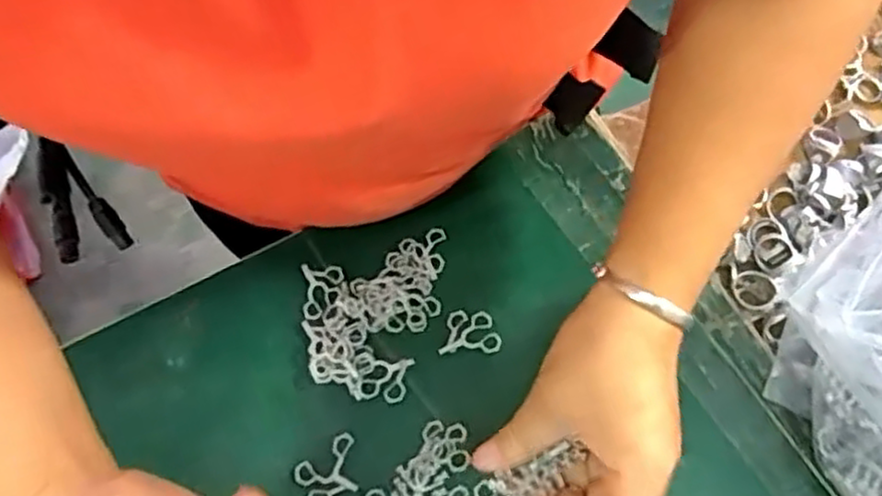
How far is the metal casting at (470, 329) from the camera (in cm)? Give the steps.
Edge pixels: (438, 349), (500, 349)
True size ≈ 3.7 cm
Size in pixels = 500 − 438 = 62 px
Focal length ≈ 720 px
Distance = focal length × true size / size in pixels = 720 × 3.7 / 62 = 43.0 cm
